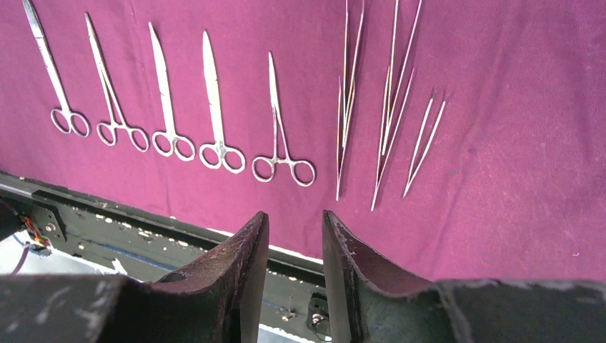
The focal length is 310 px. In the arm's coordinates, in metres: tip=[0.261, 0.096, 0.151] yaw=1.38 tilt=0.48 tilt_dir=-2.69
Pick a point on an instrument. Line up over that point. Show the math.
Instrument: pixel (68, 114)
Going straight down, the gripper lands at: (344, 127)
Offset right in the picture: about -0.326 m
Offset up in the picture: about -0.021 m (measured in the arm's xy plane; from this camera angle, the point appears above the landing spot)
Picture right, in the arm's axes = (cos(yaw), sin(yaw)) = (cos(1.38), sin(1.38)) = (0.190, 0.982)
Picture up, in the arm's axes = (-sin(yaw), cos(yaw)) = (-0.982, 0.190)
Move = offset right * picture right + offset up * picture up = -0.326 * (0.190, 0.982) + (-0.021) * (-0.982, 0.190) = (-0.041, -0.324) m
New position = tip + move = (0.261, 0.096) + (-0.041, -0.324) = (0.220, -0.228) m
Length of the move = sqrt((-0.041)^2 + (-0.324)^2) = 0.327 m
Lined up before moving (within 0.02 m)? 0.327 >= 0.02, so no
